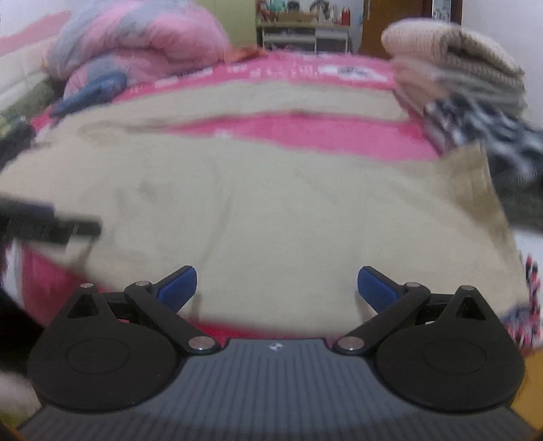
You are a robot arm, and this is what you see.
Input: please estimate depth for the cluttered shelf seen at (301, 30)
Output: ~1.856 m
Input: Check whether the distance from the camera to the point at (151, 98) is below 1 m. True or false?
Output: True
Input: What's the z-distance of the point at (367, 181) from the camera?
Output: ~0.243 m
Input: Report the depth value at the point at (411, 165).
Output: ~0.253 m
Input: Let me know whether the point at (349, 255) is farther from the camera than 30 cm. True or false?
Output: False
